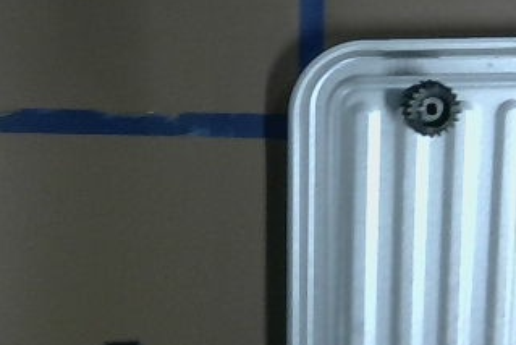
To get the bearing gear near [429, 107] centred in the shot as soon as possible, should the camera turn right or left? right
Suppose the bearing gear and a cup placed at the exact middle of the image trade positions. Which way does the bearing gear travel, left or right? left
